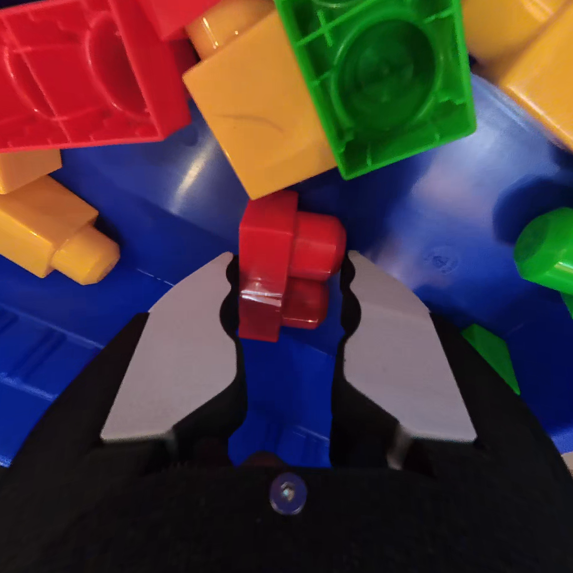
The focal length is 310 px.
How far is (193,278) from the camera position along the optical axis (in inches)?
4.20

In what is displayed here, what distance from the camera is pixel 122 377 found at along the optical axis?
74 millimetres

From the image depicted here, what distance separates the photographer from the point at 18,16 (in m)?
0.07

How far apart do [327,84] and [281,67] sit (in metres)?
0.01

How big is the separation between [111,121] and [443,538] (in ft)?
0.42

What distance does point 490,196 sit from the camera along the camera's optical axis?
4.43 inches

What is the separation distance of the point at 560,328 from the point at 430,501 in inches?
4.98

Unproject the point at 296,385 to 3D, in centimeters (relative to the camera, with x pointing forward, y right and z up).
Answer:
(17.7, 0.6, -5.6)

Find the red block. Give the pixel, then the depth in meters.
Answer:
(283, 268), 0.118 meters

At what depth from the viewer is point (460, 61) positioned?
0.06 m

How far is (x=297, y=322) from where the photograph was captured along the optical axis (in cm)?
13.8

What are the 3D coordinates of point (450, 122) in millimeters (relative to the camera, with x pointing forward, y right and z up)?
(71, 39, 39)

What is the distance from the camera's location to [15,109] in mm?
100

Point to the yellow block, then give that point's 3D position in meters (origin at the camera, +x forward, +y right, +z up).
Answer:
(260, 124), at (0.084, -0.007, 0.045)

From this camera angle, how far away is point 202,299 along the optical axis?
9.8 cm
